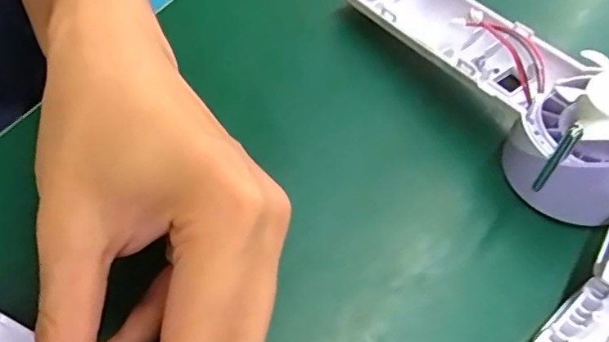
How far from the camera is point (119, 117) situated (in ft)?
0.52

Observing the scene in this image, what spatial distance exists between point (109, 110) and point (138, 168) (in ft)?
0.08

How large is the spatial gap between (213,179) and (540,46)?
18.3 cm

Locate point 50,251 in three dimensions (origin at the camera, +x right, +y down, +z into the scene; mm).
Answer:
(-79, 25, 154)

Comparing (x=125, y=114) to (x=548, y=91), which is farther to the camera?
(x=548, y=91)

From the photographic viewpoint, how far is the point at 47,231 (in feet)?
0.51

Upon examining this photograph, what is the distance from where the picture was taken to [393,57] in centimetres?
30.4

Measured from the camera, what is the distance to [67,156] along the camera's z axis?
157mm

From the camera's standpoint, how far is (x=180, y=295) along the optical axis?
0.14m

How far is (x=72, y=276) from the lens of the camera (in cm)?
15.0

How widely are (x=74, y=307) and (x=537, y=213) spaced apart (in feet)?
0.65

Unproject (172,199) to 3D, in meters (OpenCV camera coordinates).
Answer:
(-0.037, 0.008, 0.143)

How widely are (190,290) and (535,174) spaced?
6.32 inches

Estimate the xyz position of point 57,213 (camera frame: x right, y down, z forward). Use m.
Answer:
(-0.077, 0.013, 0.155)

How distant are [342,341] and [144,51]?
5.28 inches

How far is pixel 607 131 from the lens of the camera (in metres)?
0.21

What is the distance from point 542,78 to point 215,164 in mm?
166

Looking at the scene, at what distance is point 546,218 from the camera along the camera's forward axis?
23.9 cm

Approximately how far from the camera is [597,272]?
205mm

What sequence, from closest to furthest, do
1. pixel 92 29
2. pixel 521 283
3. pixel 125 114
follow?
pixel 125 114
pixel 92 29
pixel 521 283

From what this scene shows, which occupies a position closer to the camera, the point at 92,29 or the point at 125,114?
the point at 125,114

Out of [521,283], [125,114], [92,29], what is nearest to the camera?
[125,114]
